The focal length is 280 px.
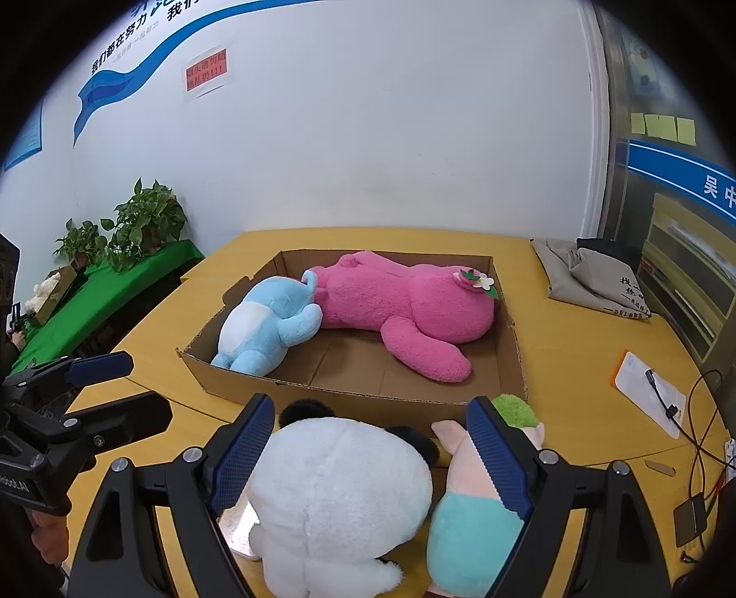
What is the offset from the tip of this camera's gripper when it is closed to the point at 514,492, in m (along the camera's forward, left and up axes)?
(-0.063, -0.043, -0.017)

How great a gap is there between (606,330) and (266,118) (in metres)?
1.174

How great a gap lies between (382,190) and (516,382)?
2.548 ft

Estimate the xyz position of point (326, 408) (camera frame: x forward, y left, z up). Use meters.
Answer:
(0.261, 0.042, -0.087)

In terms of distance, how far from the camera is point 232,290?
1.508 feet

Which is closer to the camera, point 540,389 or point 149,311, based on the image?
point 540,389

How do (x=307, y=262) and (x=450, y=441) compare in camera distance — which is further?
(x=307, y=262)

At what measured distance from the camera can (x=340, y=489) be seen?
0.170 meters

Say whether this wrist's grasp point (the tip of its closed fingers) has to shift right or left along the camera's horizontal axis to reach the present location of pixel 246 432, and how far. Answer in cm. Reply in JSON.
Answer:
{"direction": "left", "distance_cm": 4.5}

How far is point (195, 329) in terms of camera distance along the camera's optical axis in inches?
20.67

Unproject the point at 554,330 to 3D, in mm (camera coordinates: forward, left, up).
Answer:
(457, -352, -25)

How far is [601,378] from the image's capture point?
349 mm

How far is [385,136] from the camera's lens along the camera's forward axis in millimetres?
759

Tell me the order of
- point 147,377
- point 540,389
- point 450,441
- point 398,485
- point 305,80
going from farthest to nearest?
point 305,80, point 147,377, point 540,389, point 450,441, point 398,485

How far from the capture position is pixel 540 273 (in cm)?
64.2

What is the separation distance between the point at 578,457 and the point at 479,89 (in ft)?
3.075

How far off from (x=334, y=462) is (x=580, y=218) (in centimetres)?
106.0

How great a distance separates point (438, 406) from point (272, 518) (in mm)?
187

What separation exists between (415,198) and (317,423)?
2.717 ft

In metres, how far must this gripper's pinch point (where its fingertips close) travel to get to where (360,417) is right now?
0.191

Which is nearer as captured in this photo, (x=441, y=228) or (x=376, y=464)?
(x=376, y=464)

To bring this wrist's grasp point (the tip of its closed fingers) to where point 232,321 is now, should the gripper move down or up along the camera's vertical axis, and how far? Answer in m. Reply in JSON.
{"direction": "up", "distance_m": 0.032}

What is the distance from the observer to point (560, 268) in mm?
586

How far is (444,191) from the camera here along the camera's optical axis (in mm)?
834

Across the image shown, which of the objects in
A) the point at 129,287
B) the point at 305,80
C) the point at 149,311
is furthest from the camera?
the point at 149,311

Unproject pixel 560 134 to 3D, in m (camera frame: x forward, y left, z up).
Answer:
(0.606, -0.606, 0.589)

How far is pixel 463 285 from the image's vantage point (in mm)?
367
